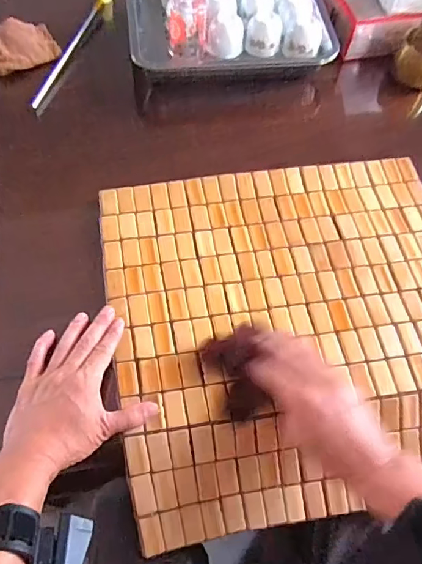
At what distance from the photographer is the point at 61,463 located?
0.400 metres

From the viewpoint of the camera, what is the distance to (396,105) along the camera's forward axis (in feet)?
2.598

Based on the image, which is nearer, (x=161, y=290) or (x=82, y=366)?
(x=82, y=366)

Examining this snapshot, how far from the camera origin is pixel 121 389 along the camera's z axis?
468mm

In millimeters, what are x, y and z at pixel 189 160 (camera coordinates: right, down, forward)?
(-37, -200, 795)

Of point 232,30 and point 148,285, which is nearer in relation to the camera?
point 148,285

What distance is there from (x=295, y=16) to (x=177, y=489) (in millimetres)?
658

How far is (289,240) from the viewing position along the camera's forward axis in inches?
22.66

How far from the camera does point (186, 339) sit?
502 mm

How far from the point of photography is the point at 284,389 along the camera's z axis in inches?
16.75

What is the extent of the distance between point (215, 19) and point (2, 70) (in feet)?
1.053

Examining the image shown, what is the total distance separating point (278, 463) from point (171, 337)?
0.172 m

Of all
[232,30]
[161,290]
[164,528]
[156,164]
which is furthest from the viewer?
[156,164]

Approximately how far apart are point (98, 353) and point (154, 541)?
19.1 centimetres

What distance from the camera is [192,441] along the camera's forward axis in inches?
17.89

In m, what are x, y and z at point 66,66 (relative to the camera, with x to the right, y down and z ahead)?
(-0.222, -0.326, 0.724)

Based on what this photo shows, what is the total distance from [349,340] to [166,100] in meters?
0.474

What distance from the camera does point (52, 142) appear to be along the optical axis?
662 millimetres

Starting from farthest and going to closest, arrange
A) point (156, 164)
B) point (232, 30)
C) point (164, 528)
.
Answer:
point (156, 164) > point (232, 30) > point (164, 528)

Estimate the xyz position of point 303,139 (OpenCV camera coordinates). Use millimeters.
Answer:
(151, -232, 804)

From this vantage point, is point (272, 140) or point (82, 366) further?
point (272, 140)

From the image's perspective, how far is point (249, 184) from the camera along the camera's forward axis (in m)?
0.612

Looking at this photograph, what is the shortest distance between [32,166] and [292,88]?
422 mm
